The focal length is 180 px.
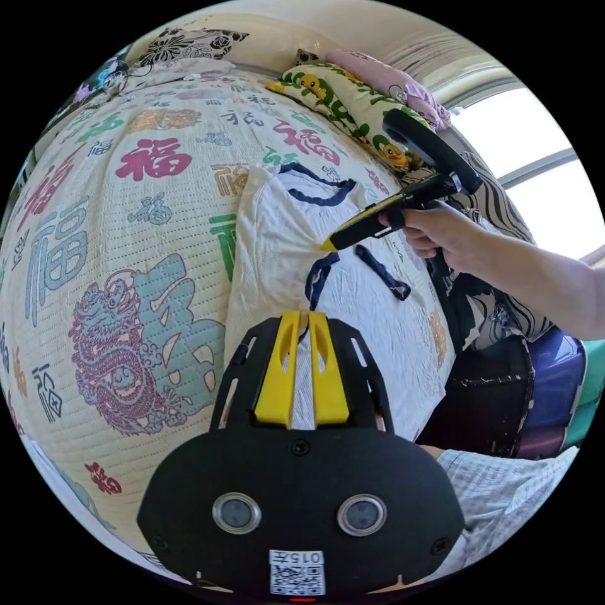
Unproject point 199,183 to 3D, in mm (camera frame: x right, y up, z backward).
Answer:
(-162, 192, -202)

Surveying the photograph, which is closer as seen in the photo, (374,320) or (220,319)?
(220,319)

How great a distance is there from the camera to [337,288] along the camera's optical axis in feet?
0.927

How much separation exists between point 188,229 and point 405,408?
501 mm

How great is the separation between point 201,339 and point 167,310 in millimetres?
50

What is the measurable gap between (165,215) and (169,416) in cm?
24.3

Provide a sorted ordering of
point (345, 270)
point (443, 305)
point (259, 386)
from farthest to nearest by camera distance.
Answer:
point (443, 305) → point (345, 270) → point (259, 386)

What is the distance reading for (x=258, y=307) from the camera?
206mm

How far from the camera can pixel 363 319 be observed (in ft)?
0.972

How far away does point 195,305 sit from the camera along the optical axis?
0.174m

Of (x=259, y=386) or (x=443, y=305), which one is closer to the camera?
(x=259, y=386)

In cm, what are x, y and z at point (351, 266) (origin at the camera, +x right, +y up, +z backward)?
(8.6, 8.0, -31.5)

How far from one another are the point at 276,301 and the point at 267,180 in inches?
7.93

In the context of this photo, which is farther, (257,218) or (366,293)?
(366,293)

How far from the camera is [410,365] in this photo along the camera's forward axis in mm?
351

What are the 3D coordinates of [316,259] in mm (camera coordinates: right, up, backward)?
(17, 75, -258)

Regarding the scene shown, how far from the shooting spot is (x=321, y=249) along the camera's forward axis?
262mm

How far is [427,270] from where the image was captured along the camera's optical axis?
0.574 metres

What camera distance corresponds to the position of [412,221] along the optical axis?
146 mm

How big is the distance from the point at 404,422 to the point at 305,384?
27.5 centimetres

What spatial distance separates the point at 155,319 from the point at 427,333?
58.6 centimetres

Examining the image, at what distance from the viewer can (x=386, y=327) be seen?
1.076 feet

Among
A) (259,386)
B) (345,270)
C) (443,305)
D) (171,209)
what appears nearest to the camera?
(259,386)
